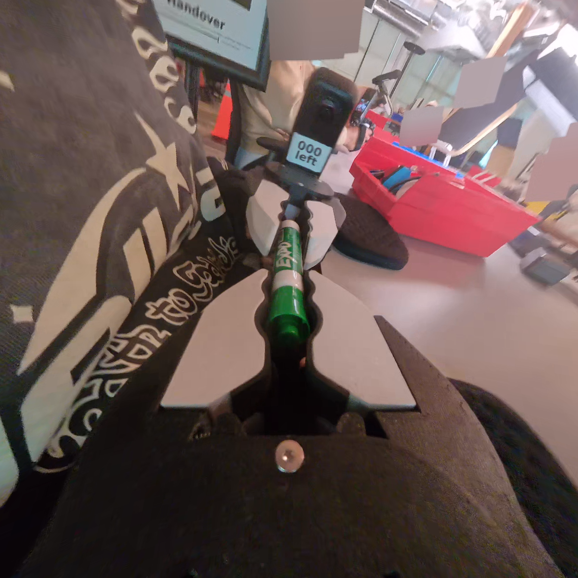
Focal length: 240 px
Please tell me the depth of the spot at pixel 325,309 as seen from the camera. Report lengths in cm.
9.7 centimetres
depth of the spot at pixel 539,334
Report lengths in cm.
32.9 centimetres
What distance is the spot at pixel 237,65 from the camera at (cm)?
41.4 centimetres
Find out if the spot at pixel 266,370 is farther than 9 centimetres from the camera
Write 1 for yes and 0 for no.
0
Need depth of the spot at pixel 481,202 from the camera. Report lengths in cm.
39.0 centimetres
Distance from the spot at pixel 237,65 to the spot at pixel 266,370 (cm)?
53.6 centimetres
